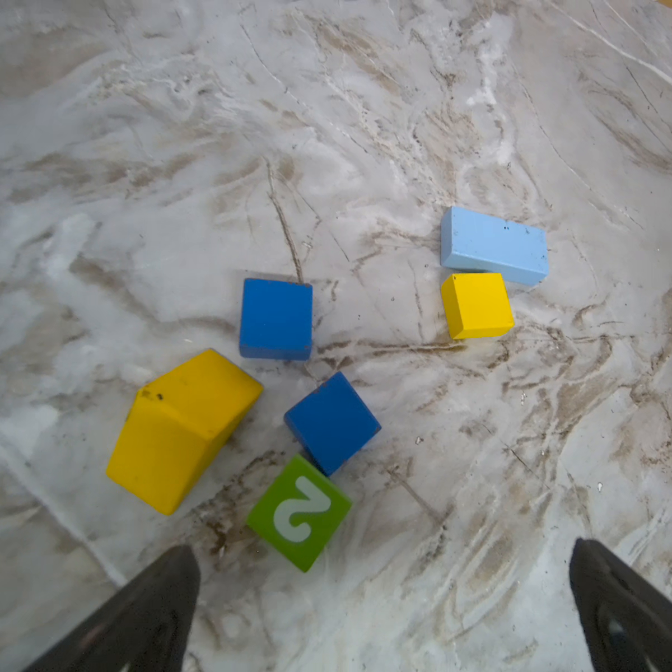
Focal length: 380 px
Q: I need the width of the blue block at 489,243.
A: That'd be about 3.0 centimeters.
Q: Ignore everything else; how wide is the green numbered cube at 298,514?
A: That'd be about 3.0 centimeters.
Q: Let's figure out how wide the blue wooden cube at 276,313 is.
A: roughly 2.9 centimeters
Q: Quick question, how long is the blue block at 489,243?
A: Looks like 6.5 centimeters.
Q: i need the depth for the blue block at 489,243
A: About 21.1 centimeters.
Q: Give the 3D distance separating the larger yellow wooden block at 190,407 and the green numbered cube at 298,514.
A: They're about 5.5 centimeters apart.
